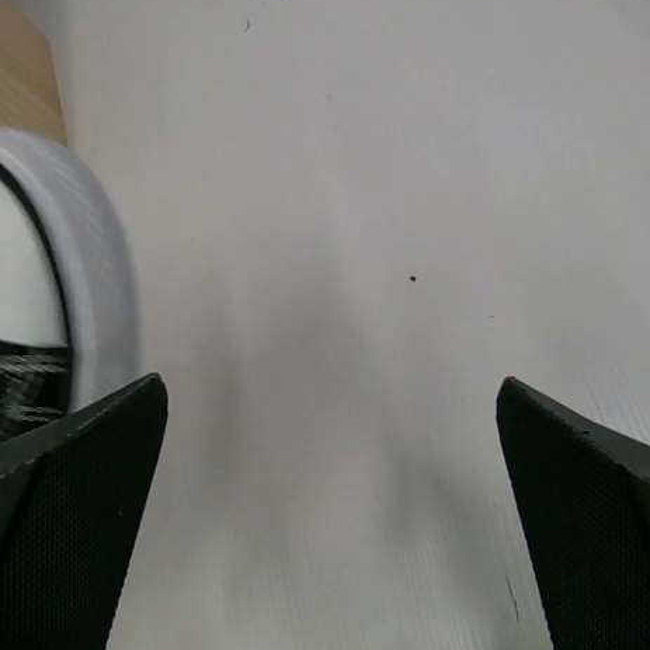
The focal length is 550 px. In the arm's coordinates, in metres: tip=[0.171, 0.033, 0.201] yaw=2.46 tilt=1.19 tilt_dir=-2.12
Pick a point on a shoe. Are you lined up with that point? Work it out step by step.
Shoe: pixel (14, 312)
Where the gripper would land, going straight down: (436, 449)
Gap right in the image ≈ -0.106 m
Gap up in the image ≈ 0.030 m
Image right, in the arm's axes = (cos(yaw), sin(yaw)) = (cos(2.46), sin(2.46)) = (-0.777, 0.630)
Image up, in the arm's axes = (-sin(yaw), cos(yaw)) = (-0.630, -0.777)
Move = gap right × image right + gap up × image up = -0.106 × (-0.777, 0.630) + 0.030 × (-0.630, -0.777) = (0.063, -0.090) m
Target = tip + move = (0.171, 0.033) + (0.063, -0.090) = (0.234, -0.057) m
Length of the move = √(0.063² + (-0.090)²) = 0.110 m
Lined up (within 0.02 m)? 0.110 ≥ 0.02, so no
